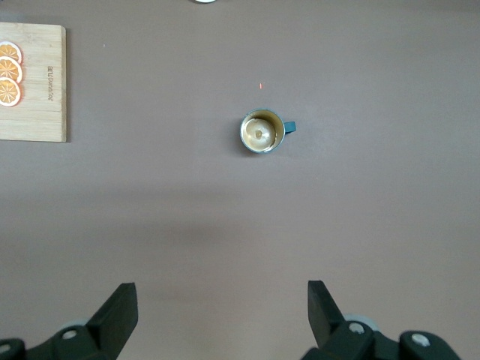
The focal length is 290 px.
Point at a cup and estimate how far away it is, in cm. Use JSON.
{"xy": [264, 130], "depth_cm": 60.9}
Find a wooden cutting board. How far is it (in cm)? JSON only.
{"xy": [37, 119], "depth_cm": 59.6}
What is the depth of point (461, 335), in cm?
66.1
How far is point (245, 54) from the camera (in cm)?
60.1
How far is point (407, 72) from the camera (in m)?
0.60
